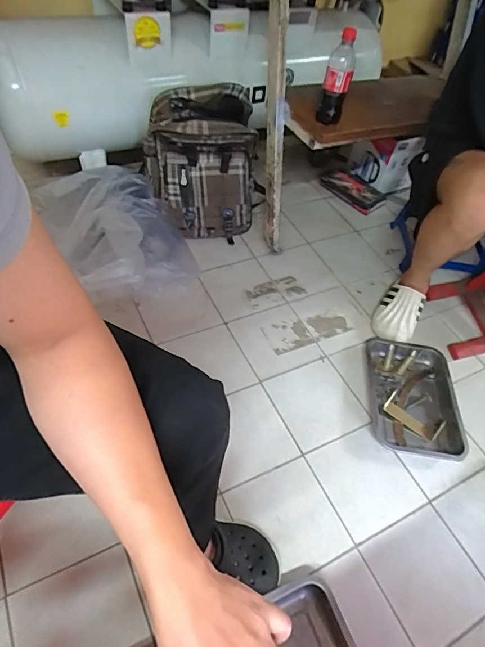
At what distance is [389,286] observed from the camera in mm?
1230

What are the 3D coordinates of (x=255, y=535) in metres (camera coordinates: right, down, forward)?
(0.023, 0.390, 0.774)

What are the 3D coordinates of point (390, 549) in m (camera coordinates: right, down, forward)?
(0.287, 0.437, 0.812)

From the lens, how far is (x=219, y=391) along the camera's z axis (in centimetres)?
45.5

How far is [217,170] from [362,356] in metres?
0.64

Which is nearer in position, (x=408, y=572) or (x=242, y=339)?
(x=408, y=572)

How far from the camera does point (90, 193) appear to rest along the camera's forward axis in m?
0.96

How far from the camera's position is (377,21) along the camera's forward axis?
1153 mm

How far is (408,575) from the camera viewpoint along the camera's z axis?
0.79 metres

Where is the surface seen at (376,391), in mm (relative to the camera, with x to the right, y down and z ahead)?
(325, 165, 1021)

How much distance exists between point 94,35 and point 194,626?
112.6 cm

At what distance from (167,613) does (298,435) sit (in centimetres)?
64.8

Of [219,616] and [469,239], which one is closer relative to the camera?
[219,616]

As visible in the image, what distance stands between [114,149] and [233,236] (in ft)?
1.31

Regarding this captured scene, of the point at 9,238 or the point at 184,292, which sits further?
the point at 184,292

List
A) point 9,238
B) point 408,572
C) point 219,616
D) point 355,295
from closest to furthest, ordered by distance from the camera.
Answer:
point 9,238 → point 219,616 → point 408,572 → point 355,295

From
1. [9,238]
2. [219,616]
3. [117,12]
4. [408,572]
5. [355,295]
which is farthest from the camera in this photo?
[355,295]

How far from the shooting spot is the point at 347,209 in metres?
1.41

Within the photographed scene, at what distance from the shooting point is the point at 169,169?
45.11 inches

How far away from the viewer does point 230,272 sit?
3.920ft

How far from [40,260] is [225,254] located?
36.86 inches

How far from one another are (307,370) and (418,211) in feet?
2.05

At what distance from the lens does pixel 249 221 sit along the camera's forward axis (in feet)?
4.21
